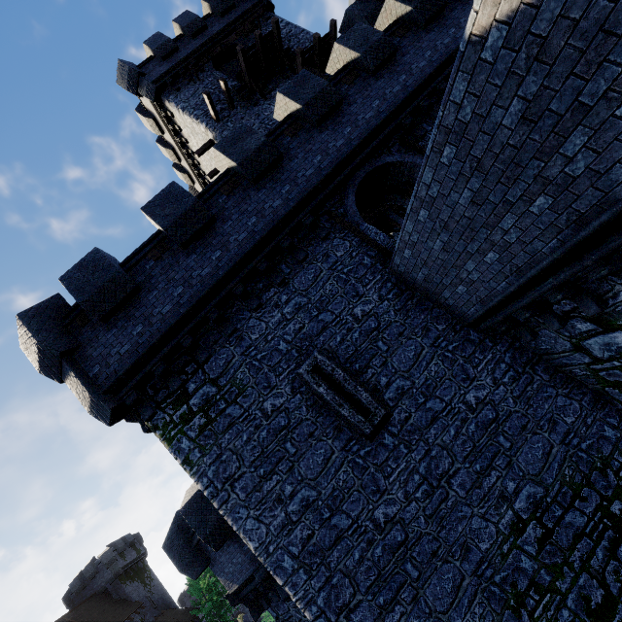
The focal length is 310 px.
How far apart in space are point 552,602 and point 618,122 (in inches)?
340

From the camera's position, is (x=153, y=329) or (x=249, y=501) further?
(x=153, y=329)

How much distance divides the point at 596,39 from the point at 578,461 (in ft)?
26.5

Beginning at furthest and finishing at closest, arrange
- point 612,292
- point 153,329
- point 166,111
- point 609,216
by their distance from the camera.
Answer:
point 166,111 > point 153,329 > point 612,292 > point 609,216

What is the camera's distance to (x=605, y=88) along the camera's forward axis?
3.03 m

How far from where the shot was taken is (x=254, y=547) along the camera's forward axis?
720 cm

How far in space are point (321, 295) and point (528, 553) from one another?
745cm

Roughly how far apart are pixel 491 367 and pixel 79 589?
2357 inches

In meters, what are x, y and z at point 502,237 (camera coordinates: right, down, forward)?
(3.24, -1.24, 5.24)

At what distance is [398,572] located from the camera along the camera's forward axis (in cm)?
670

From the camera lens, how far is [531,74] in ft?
11.0

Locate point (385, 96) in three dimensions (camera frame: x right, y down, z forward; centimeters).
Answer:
(255, -735, 1066)

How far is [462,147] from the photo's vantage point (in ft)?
14.8

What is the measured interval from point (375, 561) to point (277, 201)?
9598 mm

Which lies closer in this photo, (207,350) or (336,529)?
(336,529)

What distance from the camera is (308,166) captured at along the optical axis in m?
9.95

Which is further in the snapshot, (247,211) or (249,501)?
(247,211)

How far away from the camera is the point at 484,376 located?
7859 mm

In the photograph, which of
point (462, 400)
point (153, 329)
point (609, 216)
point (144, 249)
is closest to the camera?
point (609, 216)

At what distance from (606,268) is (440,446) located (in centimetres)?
497

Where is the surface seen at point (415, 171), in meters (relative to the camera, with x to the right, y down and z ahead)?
(3.50, -4.67, 10.41)

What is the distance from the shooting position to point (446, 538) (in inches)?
269

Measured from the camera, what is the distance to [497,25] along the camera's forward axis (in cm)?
323
